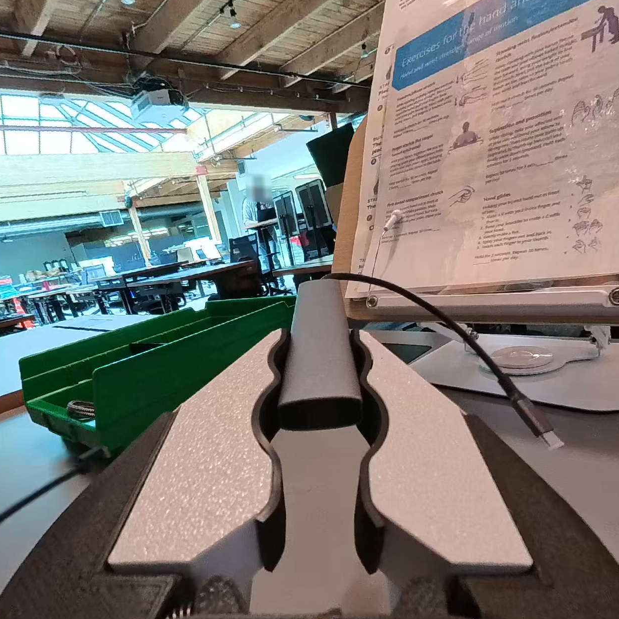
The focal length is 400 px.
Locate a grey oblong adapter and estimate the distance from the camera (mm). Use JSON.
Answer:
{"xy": [318, 352], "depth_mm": 118}

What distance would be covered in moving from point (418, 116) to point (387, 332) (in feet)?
1.087

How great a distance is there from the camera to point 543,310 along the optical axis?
0.938 feet

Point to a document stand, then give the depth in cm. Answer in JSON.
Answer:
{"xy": [515, 305], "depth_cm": 29.4}

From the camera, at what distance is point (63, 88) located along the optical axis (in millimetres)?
5108

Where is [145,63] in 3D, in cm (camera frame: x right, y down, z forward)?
(-200.3, -292.8, 560.7)

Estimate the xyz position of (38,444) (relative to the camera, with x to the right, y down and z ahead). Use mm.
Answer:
(-328, 171, 479)

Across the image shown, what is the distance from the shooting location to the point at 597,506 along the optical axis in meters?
0.211

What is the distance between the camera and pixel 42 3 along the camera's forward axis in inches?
161.02

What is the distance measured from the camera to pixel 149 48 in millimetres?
5293

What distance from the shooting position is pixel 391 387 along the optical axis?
100 mm

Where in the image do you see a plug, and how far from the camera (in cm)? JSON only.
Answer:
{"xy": [541, 434], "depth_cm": 28.1}

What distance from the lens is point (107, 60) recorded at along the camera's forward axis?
5484 millimetres

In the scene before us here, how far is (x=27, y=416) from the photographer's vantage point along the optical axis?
0.600 meters

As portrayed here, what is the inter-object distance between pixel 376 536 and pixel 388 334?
600 millimetres

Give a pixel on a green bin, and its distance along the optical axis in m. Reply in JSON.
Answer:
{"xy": [152, 367], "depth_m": 0.383}
